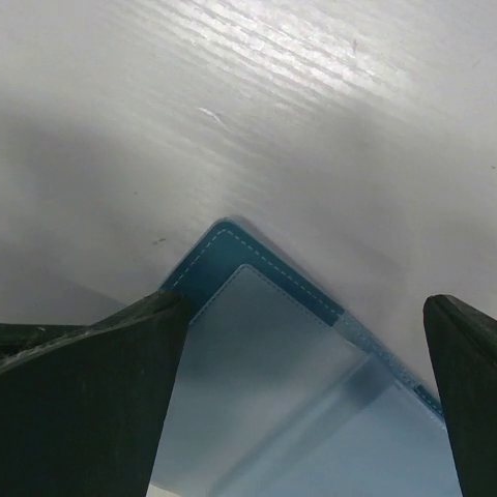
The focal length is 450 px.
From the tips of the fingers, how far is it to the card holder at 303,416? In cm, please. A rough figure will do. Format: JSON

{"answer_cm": 6}

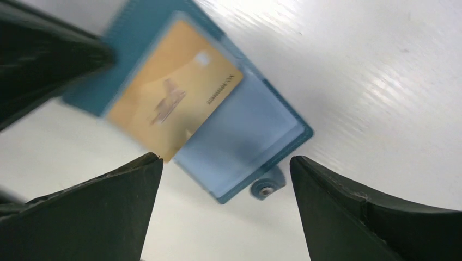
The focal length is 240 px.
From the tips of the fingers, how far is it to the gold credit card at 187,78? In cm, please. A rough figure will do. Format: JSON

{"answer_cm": 6}

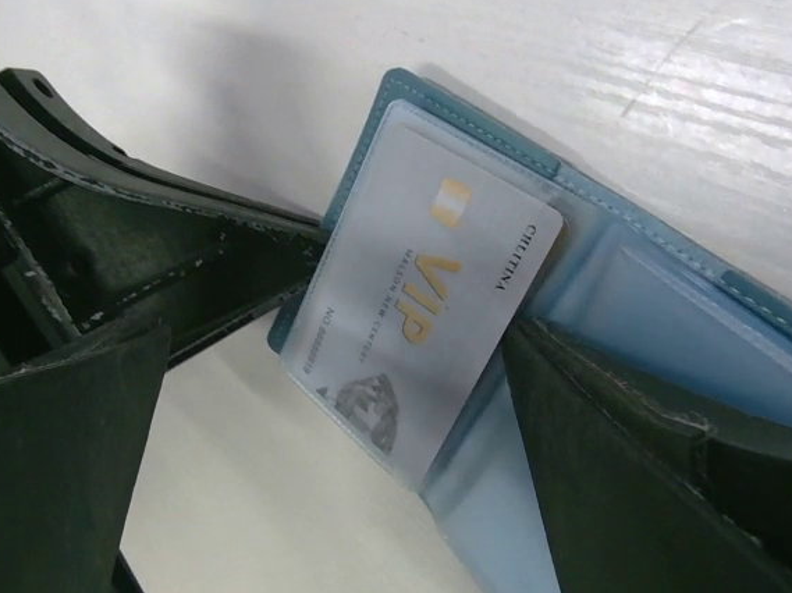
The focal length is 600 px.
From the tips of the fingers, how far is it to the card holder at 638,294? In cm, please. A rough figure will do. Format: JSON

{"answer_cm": 7}

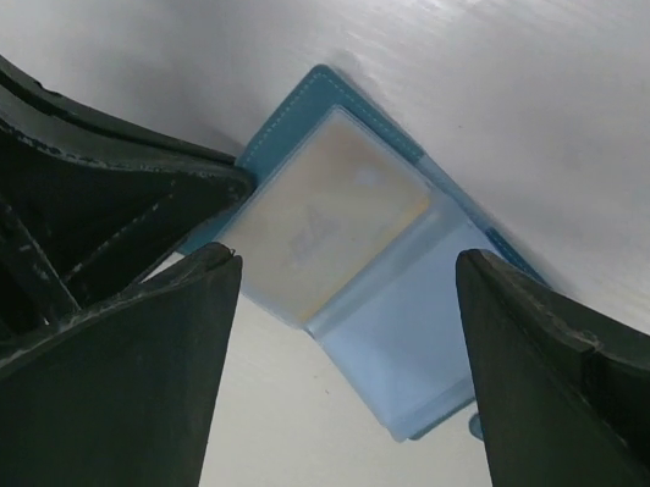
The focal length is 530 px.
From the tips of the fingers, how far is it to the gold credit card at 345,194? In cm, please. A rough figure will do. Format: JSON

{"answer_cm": 7}

